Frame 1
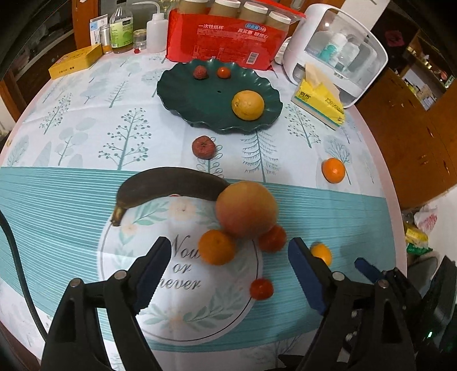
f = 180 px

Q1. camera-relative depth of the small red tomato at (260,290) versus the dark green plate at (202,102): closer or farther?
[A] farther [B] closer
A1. B

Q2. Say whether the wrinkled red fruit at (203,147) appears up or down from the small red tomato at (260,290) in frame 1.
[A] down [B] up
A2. B

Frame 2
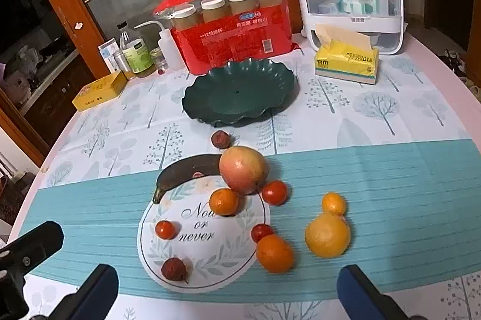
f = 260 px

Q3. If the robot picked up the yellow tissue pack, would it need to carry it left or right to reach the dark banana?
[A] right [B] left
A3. B

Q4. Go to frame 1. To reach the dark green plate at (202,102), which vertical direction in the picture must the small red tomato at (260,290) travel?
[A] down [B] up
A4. B

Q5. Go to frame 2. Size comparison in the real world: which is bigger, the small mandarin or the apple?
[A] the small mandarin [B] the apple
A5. B

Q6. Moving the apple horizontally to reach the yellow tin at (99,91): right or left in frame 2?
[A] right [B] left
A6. B

